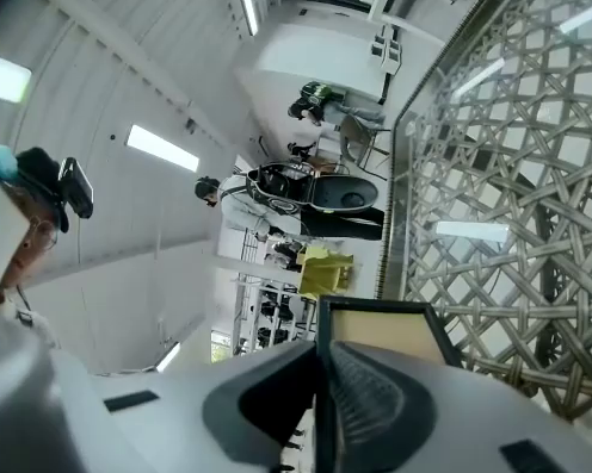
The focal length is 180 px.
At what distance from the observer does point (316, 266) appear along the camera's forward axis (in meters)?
2.124

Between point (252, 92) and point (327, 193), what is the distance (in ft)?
12.093

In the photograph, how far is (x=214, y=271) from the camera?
161.72 inches

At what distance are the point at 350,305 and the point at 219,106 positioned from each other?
3.899m

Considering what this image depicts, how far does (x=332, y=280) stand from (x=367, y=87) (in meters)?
3.254

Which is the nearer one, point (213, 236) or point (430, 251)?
point (430, 251)

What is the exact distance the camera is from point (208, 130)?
9.053ft

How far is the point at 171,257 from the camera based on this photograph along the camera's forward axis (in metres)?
2.682

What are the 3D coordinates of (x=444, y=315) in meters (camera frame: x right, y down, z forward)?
(0.143, 0.076, 0.129)

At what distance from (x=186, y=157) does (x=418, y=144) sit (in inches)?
100.92

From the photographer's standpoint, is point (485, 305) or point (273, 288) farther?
point (273, 288)

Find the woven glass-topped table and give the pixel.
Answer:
[531, 187]

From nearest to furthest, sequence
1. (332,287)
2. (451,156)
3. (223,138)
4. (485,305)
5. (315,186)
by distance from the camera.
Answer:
(485,305) < (451,156) < (315,186) < (332,287) < (223,138)

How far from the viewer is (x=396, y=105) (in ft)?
6.433

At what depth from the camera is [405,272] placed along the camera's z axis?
21.2cm

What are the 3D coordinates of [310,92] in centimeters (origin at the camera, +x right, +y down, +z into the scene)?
(14.8, -202.8, 218.0)

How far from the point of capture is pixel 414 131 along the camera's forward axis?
0.842 feet

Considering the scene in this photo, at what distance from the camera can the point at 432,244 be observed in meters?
0.172
